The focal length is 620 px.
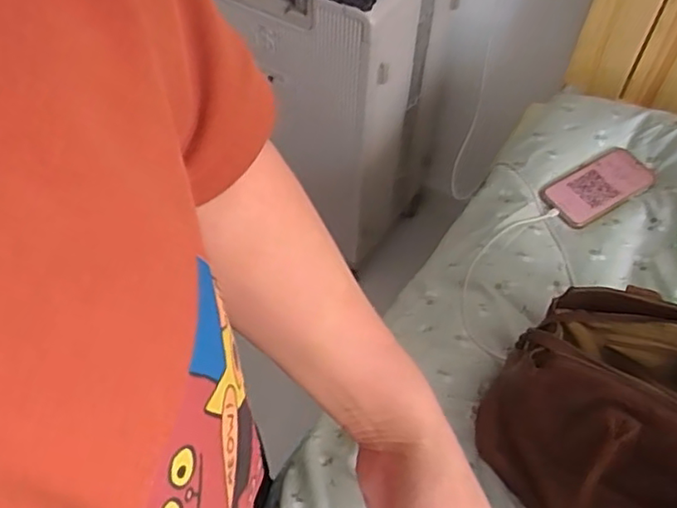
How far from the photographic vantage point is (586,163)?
3.159 ft

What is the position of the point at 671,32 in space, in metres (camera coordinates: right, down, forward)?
(0.570, -0.378, 1.062)

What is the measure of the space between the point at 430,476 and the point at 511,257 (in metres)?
0.532

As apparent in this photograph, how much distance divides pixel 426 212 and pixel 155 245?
1501 mm

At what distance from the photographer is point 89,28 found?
16.0 cm

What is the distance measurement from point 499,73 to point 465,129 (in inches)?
6.05

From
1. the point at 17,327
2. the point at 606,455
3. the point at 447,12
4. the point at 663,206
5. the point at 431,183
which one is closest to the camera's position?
the point at 17,327

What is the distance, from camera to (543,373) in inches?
23.49

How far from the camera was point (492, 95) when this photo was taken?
1386 mm

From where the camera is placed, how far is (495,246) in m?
0.836

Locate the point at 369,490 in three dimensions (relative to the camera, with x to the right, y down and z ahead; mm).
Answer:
(19, 141, 369)

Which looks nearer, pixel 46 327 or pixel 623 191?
pixel 46 327

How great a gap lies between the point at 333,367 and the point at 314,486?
1.085 ft

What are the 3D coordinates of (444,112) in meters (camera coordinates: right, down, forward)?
(0.244, -0.326, 1.430)

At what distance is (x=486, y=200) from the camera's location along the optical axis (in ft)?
3.056

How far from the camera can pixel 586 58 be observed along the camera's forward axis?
1145mm

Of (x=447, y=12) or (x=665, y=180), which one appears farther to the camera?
(x=447, y=12)

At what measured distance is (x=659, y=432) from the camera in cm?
55.6

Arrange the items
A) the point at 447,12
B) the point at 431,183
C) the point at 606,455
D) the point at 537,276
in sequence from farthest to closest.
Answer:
1. the point at 431,183
2. the point at 447,12
3. the point at 537,276
4. the point at 606,455

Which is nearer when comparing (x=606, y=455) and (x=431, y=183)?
(x=606, y=455)

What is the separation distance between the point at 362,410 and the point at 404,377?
0.030 meters

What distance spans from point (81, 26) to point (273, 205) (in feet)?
0.549

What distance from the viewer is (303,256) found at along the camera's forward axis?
1.083ft
